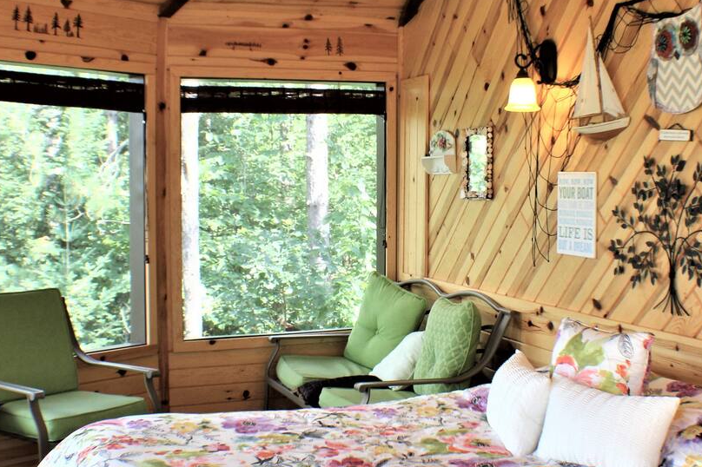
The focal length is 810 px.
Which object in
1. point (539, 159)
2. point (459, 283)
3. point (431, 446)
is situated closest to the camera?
point (431, 446)

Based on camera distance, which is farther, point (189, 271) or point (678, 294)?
point (189, 271)

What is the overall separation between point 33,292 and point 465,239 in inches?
92.9

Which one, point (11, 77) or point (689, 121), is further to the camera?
point (11, 77)

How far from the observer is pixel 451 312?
390cm

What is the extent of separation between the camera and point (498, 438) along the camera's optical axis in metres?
2.92

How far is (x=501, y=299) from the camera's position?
13.8 feet

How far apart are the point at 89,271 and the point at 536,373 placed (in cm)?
286

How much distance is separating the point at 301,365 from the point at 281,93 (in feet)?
5.59

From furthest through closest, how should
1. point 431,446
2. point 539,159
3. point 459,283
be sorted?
1. point 459,283
2. point 539,159
3. point 431,446

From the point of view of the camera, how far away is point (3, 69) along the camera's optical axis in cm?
434

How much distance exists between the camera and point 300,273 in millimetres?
5256

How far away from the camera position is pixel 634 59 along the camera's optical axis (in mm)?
3282

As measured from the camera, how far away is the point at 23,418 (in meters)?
3.86

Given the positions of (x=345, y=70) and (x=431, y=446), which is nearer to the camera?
(x=431, y=446)

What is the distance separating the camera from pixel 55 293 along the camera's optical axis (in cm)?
442

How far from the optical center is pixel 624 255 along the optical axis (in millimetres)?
3366

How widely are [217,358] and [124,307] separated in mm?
649

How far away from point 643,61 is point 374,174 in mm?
2336

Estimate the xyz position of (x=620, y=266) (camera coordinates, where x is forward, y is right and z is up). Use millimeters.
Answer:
(3390, 1124, -138)

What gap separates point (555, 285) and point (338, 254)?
1821 mm

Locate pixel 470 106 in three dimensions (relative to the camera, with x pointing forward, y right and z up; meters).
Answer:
(4.49, 0.66, 0.71)

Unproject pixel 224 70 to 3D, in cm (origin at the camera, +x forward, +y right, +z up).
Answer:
(494, -78, 100)
